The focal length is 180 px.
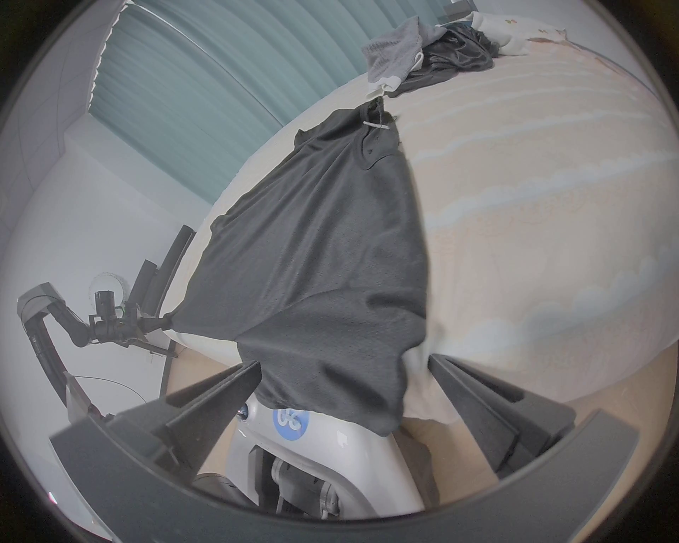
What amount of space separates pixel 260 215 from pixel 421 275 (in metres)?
0.29

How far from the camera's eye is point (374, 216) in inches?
5.66

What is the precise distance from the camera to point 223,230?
41.8 centimetres

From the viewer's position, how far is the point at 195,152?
145.9 cm

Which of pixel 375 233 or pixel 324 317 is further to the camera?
pixel 375 233

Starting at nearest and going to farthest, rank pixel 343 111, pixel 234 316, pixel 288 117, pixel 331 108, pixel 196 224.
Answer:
pixel 234 316 → pixel 343 111 → pixel 331 108 → pixel 288 117 → pixel 196 224

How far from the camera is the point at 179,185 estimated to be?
5.985 feet

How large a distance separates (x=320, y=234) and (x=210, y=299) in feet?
0.81

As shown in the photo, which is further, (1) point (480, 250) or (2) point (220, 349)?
(2) point (220, 349)

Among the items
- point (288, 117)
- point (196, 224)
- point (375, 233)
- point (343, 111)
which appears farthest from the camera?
point (196, 224)

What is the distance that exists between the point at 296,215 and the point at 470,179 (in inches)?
7.49

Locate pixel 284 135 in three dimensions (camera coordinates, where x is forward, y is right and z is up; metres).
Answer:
(0.759, -0.269, 0.680)

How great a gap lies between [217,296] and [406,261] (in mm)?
295

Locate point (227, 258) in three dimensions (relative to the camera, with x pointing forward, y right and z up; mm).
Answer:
(310, -209, 26)

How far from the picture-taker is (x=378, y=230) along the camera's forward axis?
134 millimetres

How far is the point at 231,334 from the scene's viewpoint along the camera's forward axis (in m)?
0.19

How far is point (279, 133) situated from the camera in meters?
1.00

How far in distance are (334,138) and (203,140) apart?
207.5 cm

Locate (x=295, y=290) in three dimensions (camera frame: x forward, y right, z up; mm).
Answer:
(159, -38, -16)

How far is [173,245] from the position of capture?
1.83 meters

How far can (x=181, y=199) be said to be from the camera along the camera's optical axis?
1876 mm

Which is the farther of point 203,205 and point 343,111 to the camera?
point 203,205

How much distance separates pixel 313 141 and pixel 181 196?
2675mm
